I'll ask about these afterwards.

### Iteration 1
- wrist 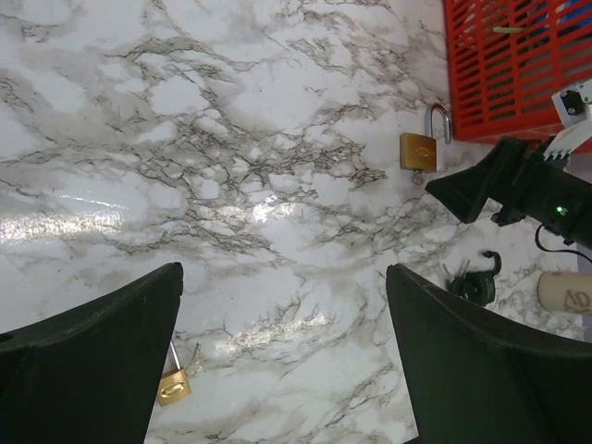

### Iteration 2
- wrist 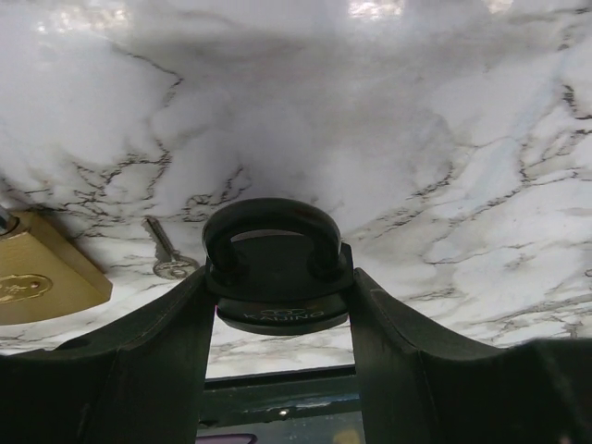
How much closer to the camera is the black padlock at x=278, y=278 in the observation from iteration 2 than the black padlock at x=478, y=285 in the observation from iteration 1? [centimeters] 43.6 cm
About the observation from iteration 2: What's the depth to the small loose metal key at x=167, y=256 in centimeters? About 15.7 cm
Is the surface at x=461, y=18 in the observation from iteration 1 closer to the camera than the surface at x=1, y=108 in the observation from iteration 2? No
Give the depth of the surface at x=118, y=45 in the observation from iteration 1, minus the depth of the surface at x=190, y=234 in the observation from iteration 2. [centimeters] 19.5 cm
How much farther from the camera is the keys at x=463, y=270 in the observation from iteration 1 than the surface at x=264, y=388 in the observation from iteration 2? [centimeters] 26.2 cm
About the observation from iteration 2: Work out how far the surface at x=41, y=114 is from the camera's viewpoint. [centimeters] About 10.0 cm
